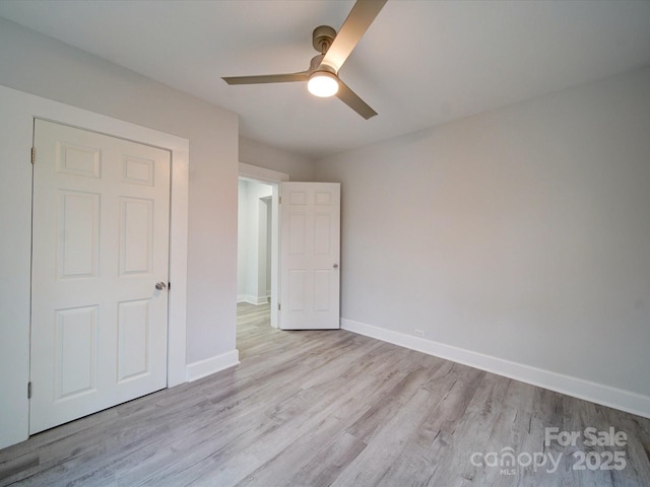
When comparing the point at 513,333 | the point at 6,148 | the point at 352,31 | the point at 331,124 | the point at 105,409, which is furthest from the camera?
the point at 331,124

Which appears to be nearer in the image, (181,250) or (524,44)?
(524,44)

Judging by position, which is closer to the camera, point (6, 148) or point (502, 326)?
point (6, 148)

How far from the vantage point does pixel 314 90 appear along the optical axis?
5.06 feet

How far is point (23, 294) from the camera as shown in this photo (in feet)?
5.28

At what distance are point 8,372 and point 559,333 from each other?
400cm

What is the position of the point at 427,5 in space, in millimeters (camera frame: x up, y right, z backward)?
(1338, 574, -1454)

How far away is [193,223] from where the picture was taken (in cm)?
237

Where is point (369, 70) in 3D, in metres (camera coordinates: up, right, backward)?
(1.35, 0.34, -2.01)

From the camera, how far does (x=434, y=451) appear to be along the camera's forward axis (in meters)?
1.58

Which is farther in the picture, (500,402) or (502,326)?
(502,326)

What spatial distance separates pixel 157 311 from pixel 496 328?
313 cm

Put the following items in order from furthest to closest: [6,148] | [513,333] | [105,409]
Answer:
[513,333], [105,409], [6,148]

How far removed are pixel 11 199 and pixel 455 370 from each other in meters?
3.69

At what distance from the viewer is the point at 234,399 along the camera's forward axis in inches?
82.0

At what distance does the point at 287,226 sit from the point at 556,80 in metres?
3.09

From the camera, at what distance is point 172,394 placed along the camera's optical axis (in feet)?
7.04

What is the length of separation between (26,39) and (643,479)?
14.6 feet

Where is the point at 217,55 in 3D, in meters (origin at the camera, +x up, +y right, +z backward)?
(1.36, -0.77, -1.87)

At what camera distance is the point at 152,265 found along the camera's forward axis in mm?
2148

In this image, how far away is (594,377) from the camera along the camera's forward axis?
209 centimetres

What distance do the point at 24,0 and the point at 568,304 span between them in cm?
426

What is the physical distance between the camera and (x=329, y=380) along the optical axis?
2359 millimetres
